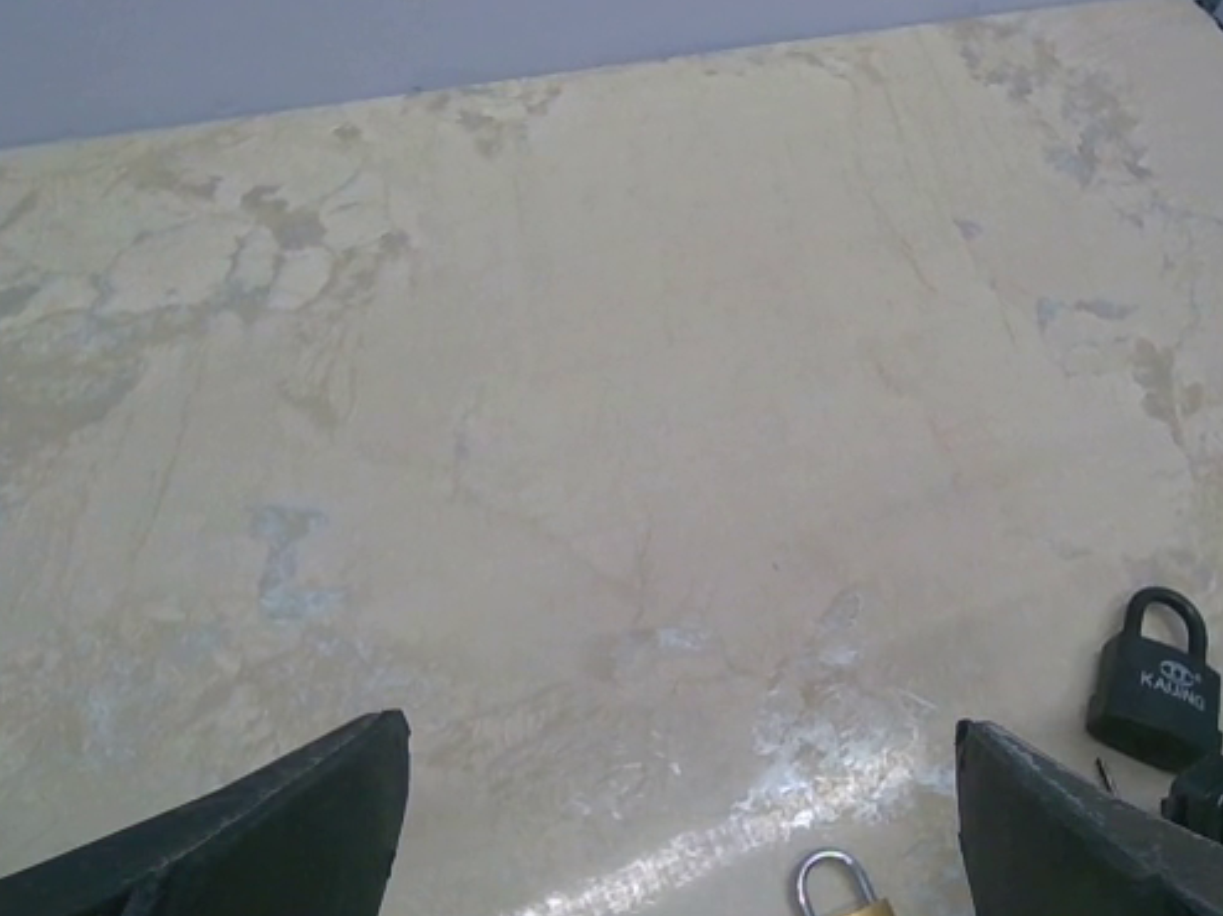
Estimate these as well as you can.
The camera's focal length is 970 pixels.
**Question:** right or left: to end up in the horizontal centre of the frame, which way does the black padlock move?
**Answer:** left

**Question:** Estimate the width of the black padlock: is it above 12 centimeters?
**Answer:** no

